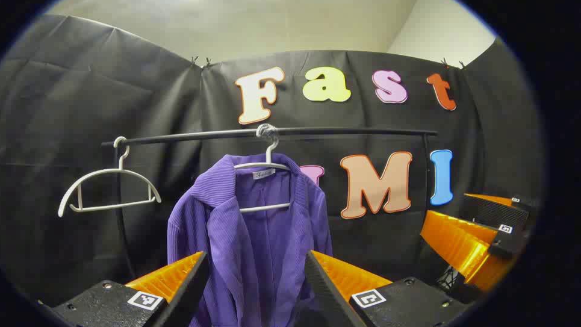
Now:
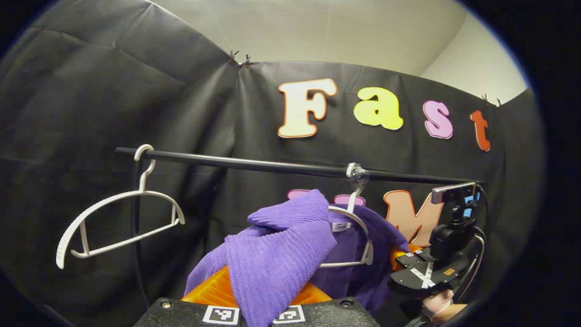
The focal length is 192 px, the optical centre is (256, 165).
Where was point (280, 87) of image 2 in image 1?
[237, 81]
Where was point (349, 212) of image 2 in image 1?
[268, 163]
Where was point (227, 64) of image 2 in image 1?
[189, 69]
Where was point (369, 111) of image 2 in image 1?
[317, 88]
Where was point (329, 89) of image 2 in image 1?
[277, 76]
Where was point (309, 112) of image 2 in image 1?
[263, 98]
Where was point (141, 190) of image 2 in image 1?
[119, 168]
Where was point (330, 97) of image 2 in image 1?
[280, 82]
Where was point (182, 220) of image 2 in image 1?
[158, 199]
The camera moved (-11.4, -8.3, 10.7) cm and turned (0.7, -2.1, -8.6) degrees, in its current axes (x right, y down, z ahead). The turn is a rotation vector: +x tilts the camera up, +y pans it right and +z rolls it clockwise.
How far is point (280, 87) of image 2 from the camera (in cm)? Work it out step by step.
Match in image 1: (237, 81)
Lens distortion: too large to triangulate
Depth ≈ 87.2 cm
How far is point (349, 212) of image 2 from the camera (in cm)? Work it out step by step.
Match in image 1: (268, 163)
Lens distortion: too large to triangulate
Depth ≈ 26.8 cm
